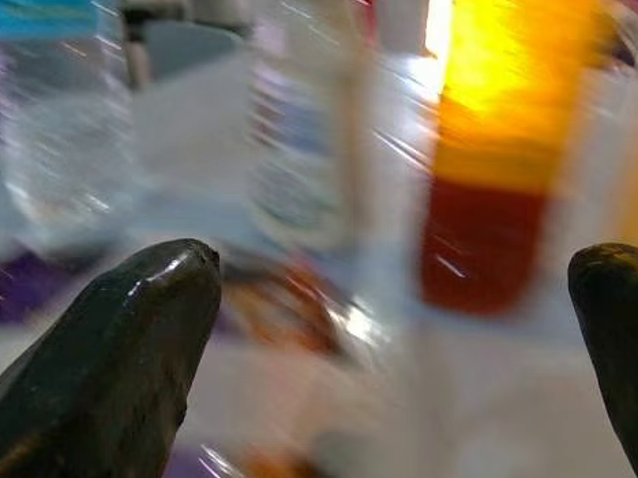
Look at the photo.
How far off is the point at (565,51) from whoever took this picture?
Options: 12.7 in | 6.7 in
6.7 in
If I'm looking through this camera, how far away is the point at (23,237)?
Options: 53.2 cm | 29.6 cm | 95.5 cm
29.6 cm
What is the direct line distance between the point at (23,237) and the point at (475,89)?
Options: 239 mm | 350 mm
239 mm
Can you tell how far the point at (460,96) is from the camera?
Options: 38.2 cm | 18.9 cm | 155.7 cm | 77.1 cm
18.9 cm
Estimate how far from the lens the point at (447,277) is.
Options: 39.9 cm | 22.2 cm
22.2 cm
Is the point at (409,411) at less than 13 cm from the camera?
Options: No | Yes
No
